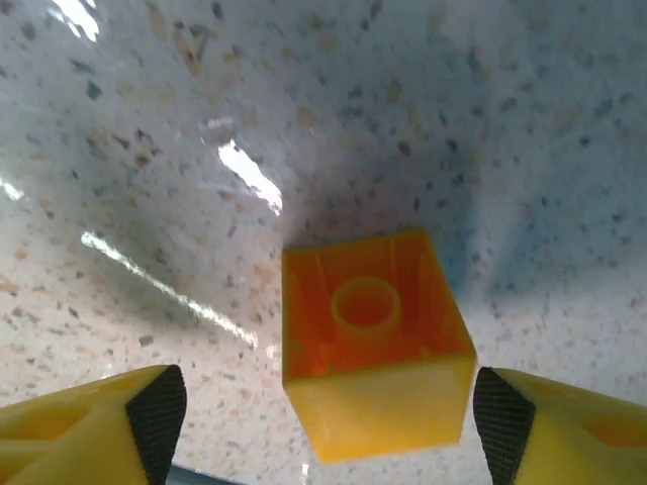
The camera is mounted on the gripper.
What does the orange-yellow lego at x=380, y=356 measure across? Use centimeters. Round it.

I'd put it at 3 cm.

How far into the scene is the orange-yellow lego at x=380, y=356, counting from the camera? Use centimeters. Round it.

It's roughly 7 cm from the lens.

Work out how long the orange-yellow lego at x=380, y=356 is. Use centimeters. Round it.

Somewhere around 5 cm.

